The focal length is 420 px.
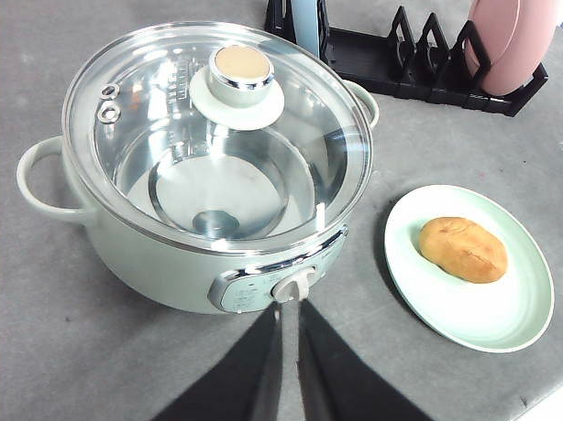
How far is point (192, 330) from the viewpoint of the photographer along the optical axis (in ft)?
1.249

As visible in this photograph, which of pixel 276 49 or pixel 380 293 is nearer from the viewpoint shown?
pixel 276 49

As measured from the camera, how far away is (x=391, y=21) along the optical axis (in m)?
0.739

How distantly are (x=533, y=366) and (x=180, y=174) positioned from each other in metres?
0.417

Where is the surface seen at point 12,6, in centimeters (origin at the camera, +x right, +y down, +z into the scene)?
(-35.4, -26.9, 55.9)

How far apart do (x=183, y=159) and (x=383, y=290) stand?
250mm

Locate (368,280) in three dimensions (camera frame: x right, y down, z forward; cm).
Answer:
(9.4, 7.6, 44.8)

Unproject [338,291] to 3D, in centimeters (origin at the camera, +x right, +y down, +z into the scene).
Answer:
(6.0, 8.5, 43.3)

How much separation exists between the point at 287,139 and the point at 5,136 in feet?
0.975

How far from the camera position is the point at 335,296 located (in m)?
0.429

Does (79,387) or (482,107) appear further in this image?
(482,107)

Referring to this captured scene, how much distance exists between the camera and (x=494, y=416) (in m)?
0.394

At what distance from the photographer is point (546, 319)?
1.453ft

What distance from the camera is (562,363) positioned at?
17.31 inches

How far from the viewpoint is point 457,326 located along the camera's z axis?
1.437 ft

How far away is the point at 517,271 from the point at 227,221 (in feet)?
1.158

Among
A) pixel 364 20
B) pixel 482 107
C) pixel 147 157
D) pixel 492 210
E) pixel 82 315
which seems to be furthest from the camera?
pixel 364 20

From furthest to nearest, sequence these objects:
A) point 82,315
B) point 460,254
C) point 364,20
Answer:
point 364,20
point 460,254
point 82,315

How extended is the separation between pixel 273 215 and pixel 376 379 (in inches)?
13.62

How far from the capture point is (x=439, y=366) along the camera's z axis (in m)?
0.411

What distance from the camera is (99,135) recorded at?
0.318m

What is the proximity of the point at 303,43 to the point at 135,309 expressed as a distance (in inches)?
14.11
